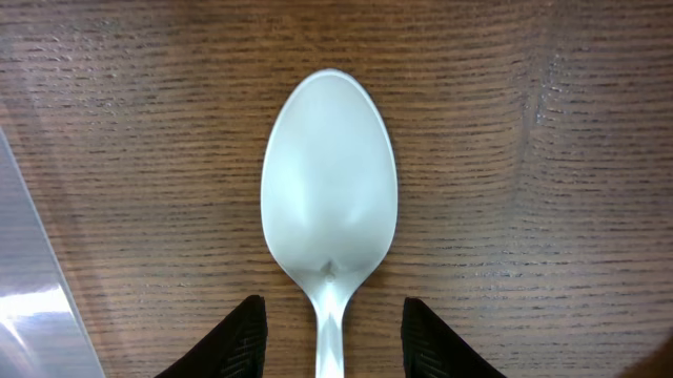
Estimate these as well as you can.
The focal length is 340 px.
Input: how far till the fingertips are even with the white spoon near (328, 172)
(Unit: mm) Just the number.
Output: 12
